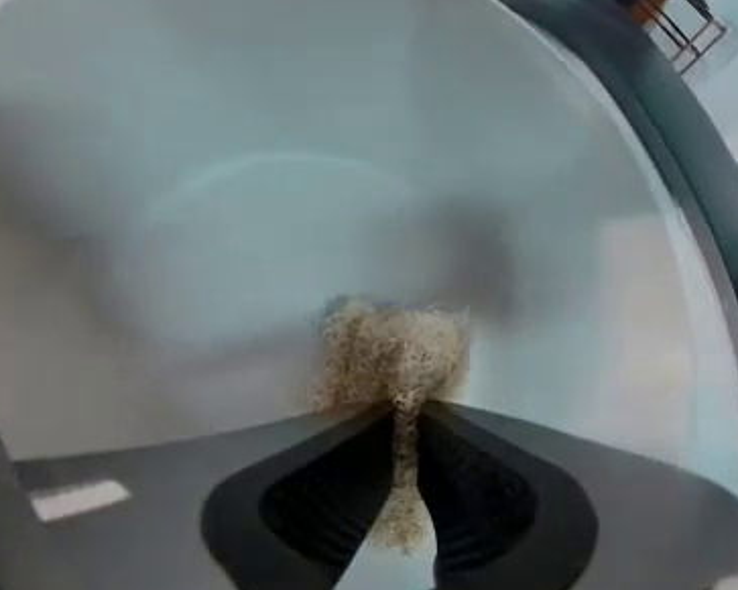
(1) I want to know how far the spot at pixel [678, 112] is from the camera. No need to be exact.
Solution: 4 inches
(2) What's the distance to the spot at pixel [635, 137] from the camera position? No need to be exact.
Solution: 4 inches
(3) Please estimate how far the spot at pixel [529, 17] lies from the spot at pixel [633, 41]. No need to be exact.
Solution: 3 inches
(4) In the actual world, the spot at pixel [635, 137] is how far from the spot at pixel [643, 37]? No need to be exact.
Solution: 5 inches
(5) What distance separates the spot at pixel [637, 55] from the camera? No need to be exact.
Solution: 4 inches
